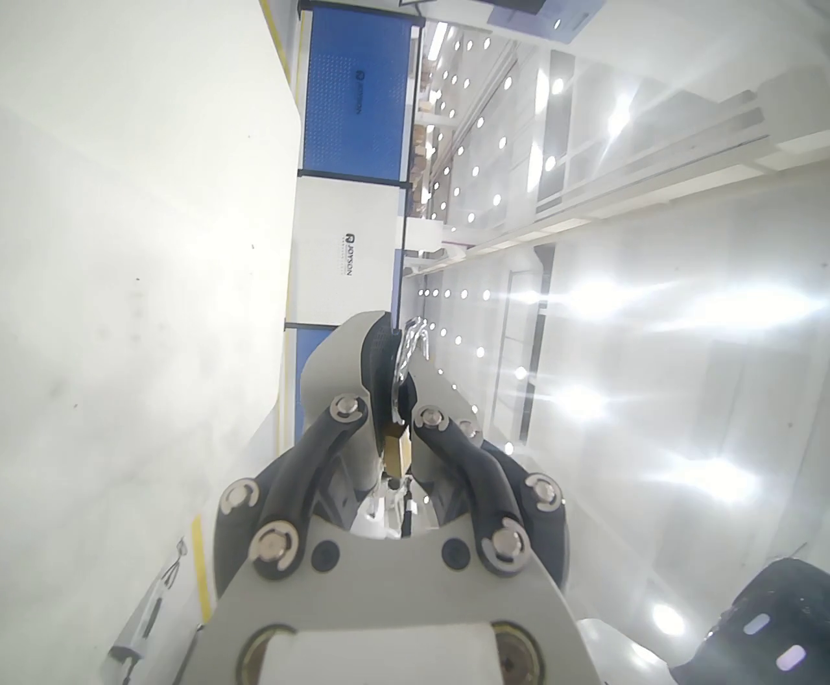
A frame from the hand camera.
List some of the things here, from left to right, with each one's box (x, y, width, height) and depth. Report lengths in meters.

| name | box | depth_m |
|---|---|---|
| white partition panel | [288, 176, 116, 149] | 2.751 |
| blue partition panel | [294, 328, 37, 115] | 2.920 |
| blue partition panel | [303, 6, 110, 176] | 2.504 |

